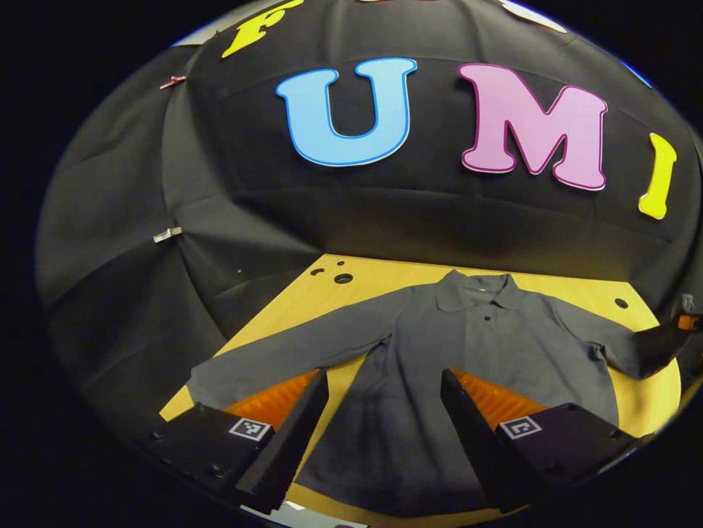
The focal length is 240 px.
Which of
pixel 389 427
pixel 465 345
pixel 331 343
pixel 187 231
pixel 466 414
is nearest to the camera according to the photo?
pixel 466 414

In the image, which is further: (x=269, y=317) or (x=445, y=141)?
(x=269, y=317)

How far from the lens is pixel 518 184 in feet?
1.258

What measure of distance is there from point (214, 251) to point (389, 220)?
0.599 m

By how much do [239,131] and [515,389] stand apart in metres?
0.954

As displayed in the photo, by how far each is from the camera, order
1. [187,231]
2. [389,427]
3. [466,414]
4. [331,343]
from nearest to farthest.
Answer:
[466,414] → [389,427] → [331,343] → [187,231]

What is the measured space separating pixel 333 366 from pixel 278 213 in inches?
20.90

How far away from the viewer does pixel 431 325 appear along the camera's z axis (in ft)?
1.441

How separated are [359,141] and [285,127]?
0.213 m

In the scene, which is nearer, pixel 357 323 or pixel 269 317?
pixel 357 323

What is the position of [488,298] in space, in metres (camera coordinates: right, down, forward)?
(0.320, 0.093, 0.481)

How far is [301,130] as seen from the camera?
0.482 m

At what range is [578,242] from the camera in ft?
1.265

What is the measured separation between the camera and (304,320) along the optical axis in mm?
517

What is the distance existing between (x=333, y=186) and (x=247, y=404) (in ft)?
1.850

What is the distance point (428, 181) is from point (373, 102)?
241 millimetres

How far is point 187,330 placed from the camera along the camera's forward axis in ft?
2.137

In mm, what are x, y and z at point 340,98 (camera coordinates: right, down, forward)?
(-41, -420, 403)

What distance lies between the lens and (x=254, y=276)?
814 mm

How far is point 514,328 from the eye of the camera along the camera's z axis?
1.245ft

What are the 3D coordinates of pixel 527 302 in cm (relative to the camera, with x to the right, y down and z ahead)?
(41.4, 10.3, 43.5)

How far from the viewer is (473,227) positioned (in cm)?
50.6

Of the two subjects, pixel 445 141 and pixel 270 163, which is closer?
pixel 445 141
